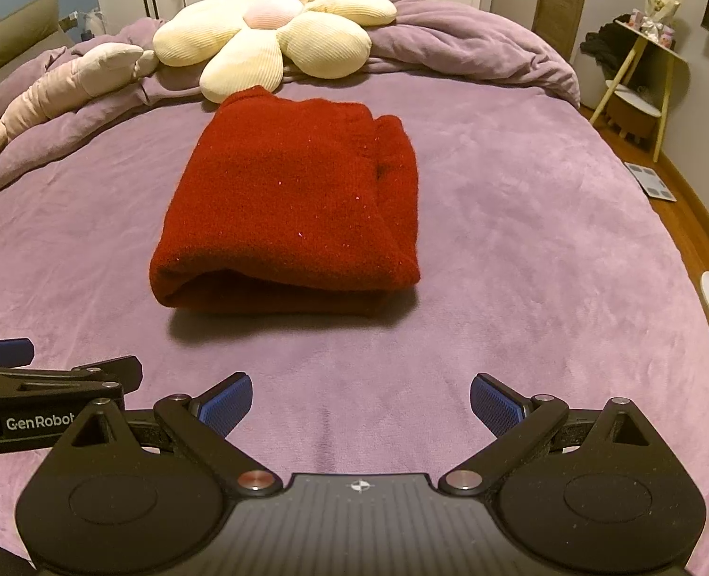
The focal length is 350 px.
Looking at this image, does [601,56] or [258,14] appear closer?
[258,14]

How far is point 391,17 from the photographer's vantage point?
56.3 centimetres

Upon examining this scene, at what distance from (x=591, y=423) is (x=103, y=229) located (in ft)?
1.693

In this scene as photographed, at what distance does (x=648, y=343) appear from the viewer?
237mm

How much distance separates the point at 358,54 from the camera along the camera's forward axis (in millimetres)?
541

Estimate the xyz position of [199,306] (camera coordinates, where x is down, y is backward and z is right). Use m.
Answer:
(0.015, -0.270, -0.129)

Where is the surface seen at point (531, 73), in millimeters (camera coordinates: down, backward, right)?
(-442, -551, 357)

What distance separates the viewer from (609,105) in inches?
51.81

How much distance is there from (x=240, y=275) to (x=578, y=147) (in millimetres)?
524

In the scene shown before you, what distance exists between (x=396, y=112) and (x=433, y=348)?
1.325 ft

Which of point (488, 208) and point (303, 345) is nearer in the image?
point (303, 345)

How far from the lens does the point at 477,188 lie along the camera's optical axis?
386 mm

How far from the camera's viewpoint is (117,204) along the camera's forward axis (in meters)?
0.406

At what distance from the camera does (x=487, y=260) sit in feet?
1.039

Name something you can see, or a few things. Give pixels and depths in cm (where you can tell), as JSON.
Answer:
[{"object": "dark red knitted garment", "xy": [294, 206], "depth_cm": 27.1}, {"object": "bunched purple duvet", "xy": [475, 60], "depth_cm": 54.5}, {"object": "cream flower-shaped cushion", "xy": [271, 37], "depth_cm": 55.3}, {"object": "yellow-legged side table", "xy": [665, 107]}]

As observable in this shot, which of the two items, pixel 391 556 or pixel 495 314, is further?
pixel 495 314

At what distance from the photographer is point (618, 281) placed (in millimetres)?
287

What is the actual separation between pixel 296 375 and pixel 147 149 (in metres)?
0.499
